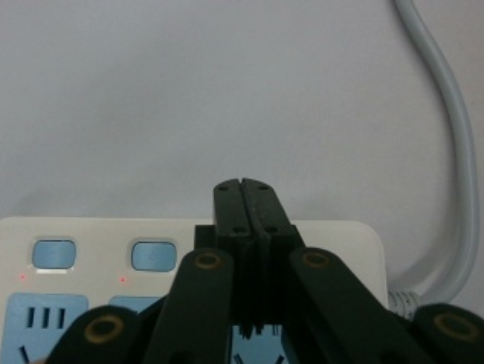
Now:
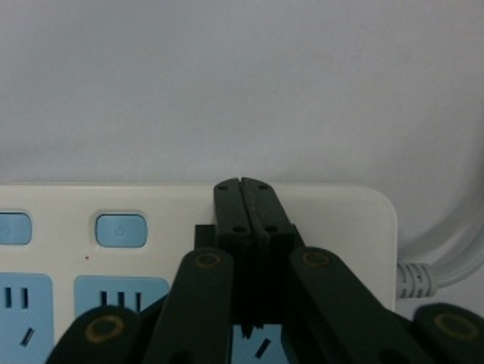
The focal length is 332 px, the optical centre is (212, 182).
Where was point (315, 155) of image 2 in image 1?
[311, 202]
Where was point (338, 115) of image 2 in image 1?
[328, 171]
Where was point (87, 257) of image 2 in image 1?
[123, 280]
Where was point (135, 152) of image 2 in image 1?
[161, 198]
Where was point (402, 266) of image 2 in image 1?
[392, 294]
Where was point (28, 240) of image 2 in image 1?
[71, 265]
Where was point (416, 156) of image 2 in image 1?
[393, 204]
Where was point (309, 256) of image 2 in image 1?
on the gripper
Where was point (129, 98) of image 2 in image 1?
[159, 155]
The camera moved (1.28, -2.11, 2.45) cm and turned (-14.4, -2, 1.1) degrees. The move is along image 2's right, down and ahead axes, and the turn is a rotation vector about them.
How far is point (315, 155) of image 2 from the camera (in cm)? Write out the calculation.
Match in image 1: (311, 202)
Lens distortion: small
With the camera's turn undone = (311, 202) rotated by (14.4, 2, -1.1) degrees = (325, 115)
Shift in y = 115 - 155 = -40 px
Pixels from centre = 115 - 182 = -67 px
Depth = (focal length * move down - pixels from centre * move ahead) / shift = (332 * (-2.11) - (-67) * 2.45) / (-40) = (-700.52 - (-164.15)) / (-40) = -536.37 / (-40) = 13.4 cm
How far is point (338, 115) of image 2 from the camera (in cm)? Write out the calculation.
Match in image 1: (328, 171)
Lens distortion: small
With the camera's turn undone = (328, 171) rotated by (14.4, 2, -1.1) degrees = (345, 82)
Shift in y = 82 - 115 = -33 px
Pixels from centre = 82 - 182 = -100 px
Depth = (focal length * move down - pixels from centre * move ahead) / shift = (332 * (-2.11) - (-100) * 2.45) / (-33) = (-700.52 - (-245)) / (-33) = -455.52 / (-33) = 13.8 cm
